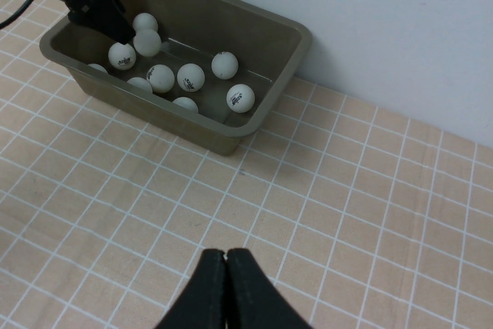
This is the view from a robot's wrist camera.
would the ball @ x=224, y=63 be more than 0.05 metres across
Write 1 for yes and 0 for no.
0

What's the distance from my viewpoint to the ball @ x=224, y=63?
About 60.4 centimetres.

